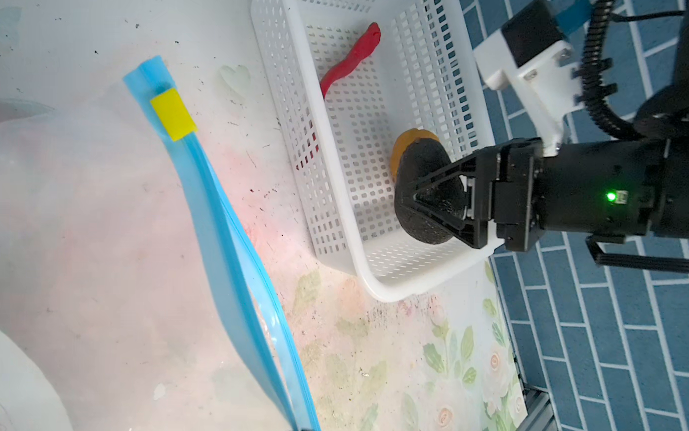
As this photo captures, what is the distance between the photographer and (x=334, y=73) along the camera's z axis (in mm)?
403

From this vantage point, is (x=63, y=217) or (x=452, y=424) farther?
(x=452, y=424)

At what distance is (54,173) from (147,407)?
184mm

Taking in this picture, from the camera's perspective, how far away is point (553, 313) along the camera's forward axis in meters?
0.623

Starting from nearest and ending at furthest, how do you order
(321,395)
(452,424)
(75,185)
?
(75,185), (321,395), (452,424)

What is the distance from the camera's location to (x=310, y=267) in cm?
36.2

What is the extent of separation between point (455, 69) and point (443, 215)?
10.06 inches

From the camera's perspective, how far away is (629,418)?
22.39 inches

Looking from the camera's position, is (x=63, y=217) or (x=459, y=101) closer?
(x=63, y=217)

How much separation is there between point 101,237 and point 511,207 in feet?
0.980

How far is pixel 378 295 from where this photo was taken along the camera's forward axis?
273 mm

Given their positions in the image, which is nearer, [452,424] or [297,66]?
[297,66]

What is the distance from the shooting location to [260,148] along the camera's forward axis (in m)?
0.350

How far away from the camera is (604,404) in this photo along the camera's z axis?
590 millimetres

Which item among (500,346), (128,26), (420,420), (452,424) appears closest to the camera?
(128,26)

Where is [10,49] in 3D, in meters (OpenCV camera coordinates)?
(-0.248, -0.116, 0.227)

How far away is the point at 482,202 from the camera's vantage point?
241 mm

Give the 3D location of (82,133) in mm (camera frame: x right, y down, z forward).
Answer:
(-209, -61, 245)

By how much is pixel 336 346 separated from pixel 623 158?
0.904ft

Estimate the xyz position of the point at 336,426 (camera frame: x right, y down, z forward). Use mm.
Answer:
(-9, 214, 341)

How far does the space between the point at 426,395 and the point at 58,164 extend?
1.541 ft

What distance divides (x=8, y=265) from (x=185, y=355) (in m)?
0.140

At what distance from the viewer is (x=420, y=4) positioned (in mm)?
458
